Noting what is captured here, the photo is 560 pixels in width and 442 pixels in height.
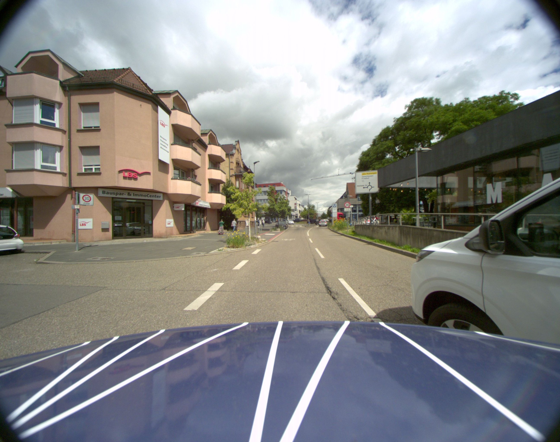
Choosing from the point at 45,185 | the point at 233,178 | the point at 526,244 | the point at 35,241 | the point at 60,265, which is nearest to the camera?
the point at 526,244

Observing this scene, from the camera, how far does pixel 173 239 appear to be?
1538 centimetres

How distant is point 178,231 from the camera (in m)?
17.1

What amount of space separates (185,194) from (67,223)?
24.0ft

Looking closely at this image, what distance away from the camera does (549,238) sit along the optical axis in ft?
4.39

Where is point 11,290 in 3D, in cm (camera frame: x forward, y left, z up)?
(521, 714, -178)

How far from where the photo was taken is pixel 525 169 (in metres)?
9.79

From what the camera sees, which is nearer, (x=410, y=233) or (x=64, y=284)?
(x=64, y=284)

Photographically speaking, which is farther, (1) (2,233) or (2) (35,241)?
(2) (35,241)

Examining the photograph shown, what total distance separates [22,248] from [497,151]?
21662 millimetres

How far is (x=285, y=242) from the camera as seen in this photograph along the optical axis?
15212mm

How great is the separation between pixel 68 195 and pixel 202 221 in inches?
436

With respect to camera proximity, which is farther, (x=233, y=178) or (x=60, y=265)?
(x=233, y=178)

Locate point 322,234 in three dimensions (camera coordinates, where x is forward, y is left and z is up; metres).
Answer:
(21.51, -4.56, -1.20)

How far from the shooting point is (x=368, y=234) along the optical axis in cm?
1471

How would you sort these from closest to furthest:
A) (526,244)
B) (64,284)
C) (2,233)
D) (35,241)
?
(526,244)
(64,284)
(2,233)
(35,241)

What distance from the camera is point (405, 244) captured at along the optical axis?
9067 millimetres

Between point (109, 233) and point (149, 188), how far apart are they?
156 inches

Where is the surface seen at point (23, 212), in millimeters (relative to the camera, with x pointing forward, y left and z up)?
(13659, 17918, 740)

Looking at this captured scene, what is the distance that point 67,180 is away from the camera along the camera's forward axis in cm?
1255

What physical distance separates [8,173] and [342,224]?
25.2 meters

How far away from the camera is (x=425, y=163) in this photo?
1076cm

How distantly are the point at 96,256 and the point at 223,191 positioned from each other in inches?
694
